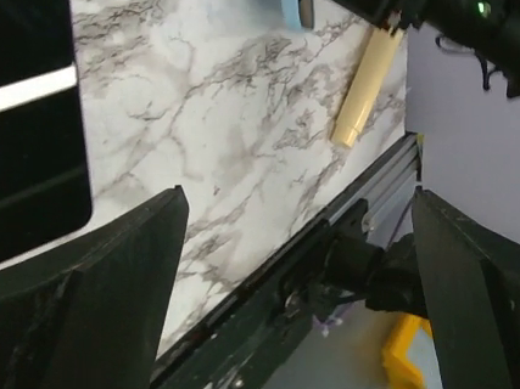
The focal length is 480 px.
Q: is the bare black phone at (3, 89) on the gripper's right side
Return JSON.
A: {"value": false}
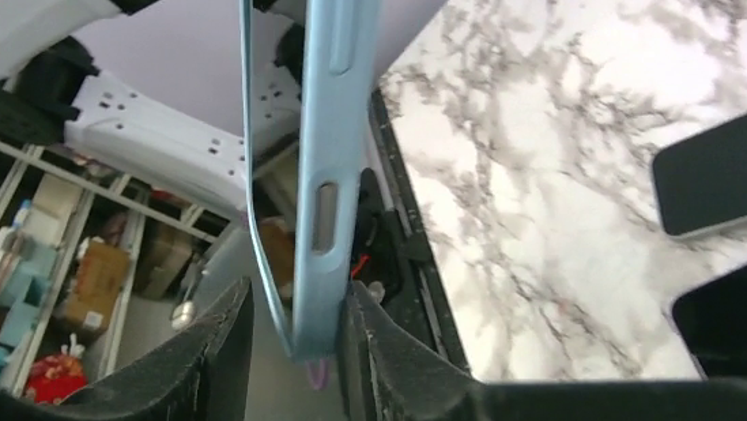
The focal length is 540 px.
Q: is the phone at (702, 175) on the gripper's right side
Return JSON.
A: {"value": true}
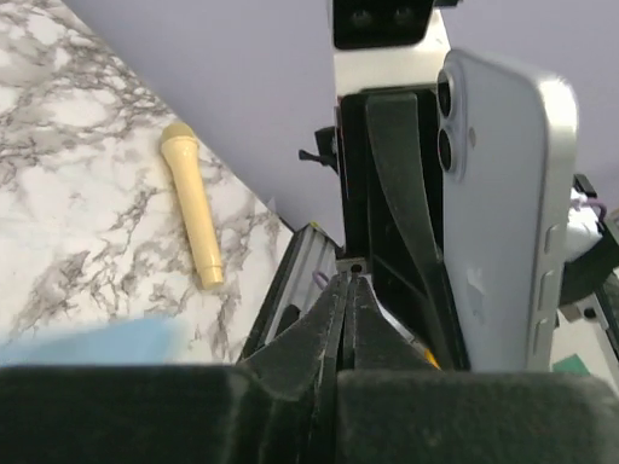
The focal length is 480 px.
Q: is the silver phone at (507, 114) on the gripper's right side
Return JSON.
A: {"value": true}
